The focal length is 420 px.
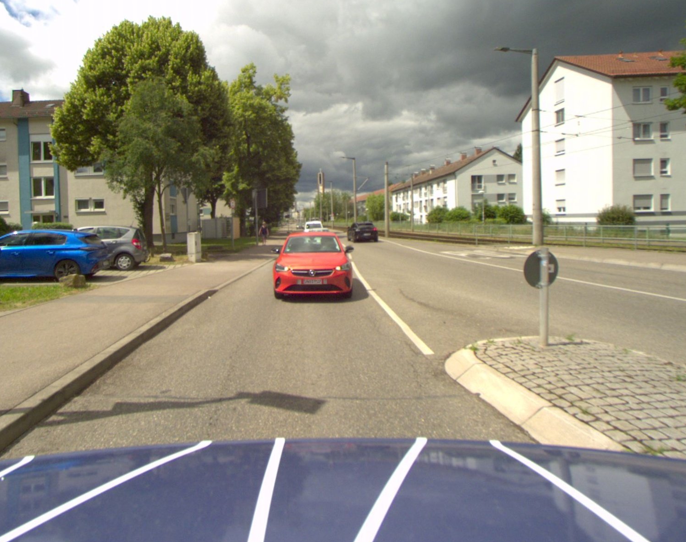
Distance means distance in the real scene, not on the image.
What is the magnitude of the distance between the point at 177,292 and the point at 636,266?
44.8 feet

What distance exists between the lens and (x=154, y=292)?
9.95 meters

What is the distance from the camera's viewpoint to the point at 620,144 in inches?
1347

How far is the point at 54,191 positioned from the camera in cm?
2882

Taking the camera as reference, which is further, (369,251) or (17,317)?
(369,251)

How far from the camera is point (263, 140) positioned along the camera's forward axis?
37.3 meters

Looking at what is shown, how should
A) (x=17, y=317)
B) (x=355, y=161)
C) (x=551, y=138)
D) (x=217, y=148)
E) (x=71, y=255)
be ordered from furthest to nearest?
(x=355, y=161), (x=551, y=138), (x=217, y=148), (x=71, y=255), (x=17, y=317)

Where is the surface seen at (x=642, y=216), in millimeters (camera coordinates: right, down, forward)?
(21912, -4292, 35082)

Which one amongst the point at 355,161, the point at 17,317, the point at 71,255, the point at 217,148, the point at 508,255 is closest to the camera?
the point at 17,317

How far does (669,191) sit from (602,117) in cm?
724

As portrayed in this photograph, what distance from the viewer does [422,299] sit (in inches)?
374

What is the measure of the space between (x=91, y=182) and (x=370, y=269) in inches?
905

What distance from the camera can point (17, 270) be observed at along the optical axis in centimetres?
992

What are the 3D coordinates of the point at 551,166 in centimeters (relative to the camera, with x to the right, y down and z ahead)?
(1906, -1008, 4228)

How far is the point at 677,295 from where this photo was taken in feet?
32.2

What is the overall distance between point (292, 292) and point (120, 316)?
327 cm

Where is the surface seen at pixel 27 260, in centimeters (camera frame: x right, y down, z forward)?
(-840, -23, 995)

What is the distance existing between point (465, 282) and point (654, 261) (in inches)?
258

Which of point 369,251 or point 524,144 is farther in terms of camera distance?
point 524,144

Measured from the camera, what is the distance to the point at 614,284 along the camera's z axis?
11191mm

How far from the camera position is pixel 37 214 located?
26576 millimetres

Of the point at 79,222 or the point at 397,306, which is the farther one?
the point at 79,222

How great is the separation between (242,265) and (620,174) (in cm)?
3099
